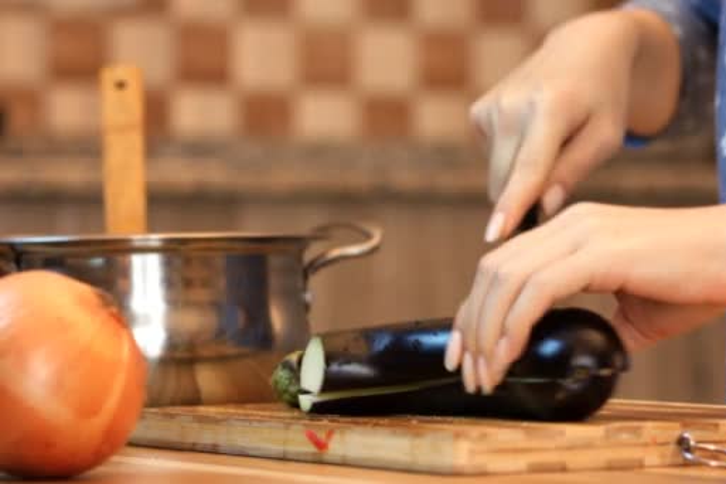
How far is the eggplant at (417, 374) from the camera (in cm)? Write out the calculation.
Opposite edges: (277, 363), (629, 363)
Actual size across the view ≈ 17.7 cm
Apparent size = 629 − 277 = 352 px
Focal length ≈ 2480 px
Depth = focal length × actual size ÷ apparent size = 2480 × 17.7 ÷ 352 = 124.7 cm
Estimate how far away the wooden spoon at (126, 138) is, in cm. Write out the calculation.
Opposite edges: (120, 63), (126, 233)
Actual size across the view ≈ 10.2 cm
Apparent size = √((126 − 120)² + (233 − 63)²) = 170 px
Depth = focal length × actual size ÷ apparent size = 2480 × 10.2 ÷ 170 = 148.8 cm
